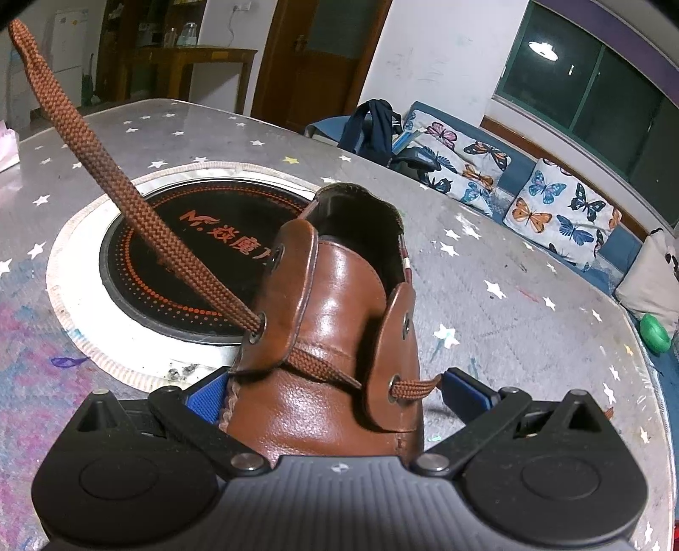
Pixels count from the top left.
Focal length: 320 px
the spot at 453,184 depth ... 1.4 m
the spot at 185,209 depth ... 0.3 m
the spot at 572,186 depth ... 1.3 m
the spot at 569,166 depth ... 1.7 m
the spot at 562,252 depth ... 1.4 m
the spot at 312,186 depth ... 0.4 m
true distance the spot at 165,424 to the spot at 185,209 ... 0.3 m
spatial distance the spot at 572,186 to the spot at 562,252 ... 0.4 m
